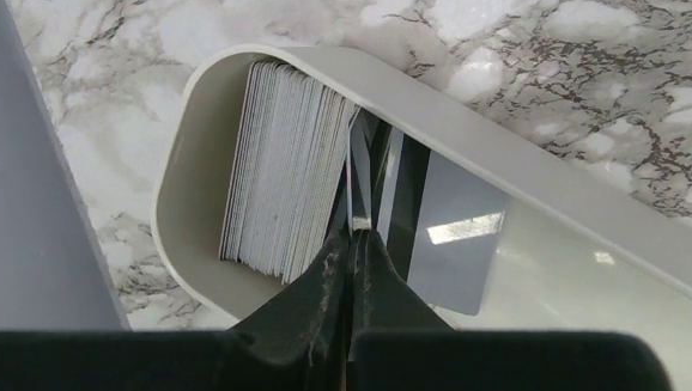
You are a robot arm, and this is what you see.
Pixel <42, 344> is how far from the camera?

0.035 meters

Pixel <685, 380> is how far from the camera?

0.220 meters

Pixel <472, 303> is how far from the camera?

0.241 meters

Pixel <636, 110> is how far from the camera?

0.198 meters

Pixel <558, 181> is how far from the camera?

0.184 meters

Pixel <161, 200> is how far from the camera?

0.200 meters

